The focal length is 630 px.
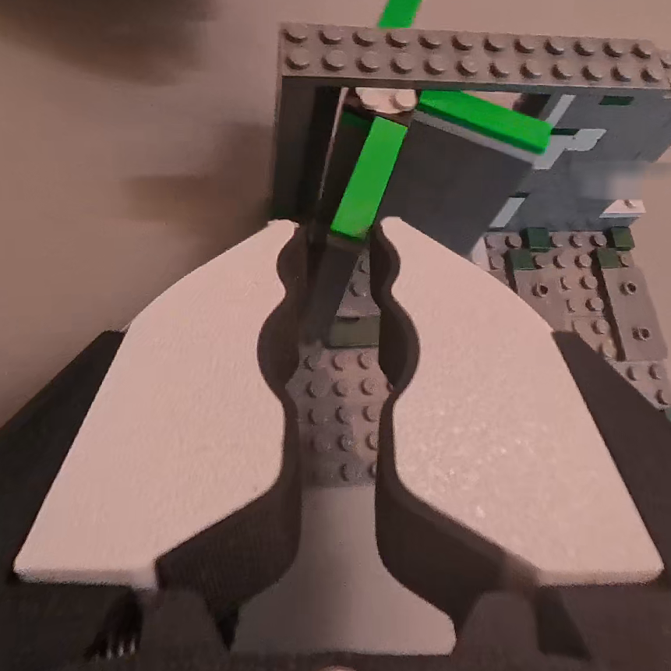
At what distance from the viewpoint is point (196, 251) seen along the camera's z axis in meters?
0.201

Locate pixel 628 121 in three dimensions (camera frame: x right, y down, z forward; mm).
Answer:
(77, -58, 160)

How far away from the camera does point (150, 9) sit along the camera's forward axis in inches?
9.01

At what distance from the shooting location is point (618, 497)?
73mm

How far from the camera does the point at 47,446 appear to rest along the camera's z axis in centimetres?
7.9

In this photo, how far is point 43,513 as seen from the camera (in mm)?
72

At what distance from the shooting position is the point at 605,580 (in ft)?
0.216

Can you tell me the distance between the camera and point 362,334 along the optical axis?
196 mm

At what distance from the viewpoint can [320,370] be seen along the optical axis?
0.640ft

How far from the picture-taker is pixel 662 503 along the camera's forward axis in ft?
0.237
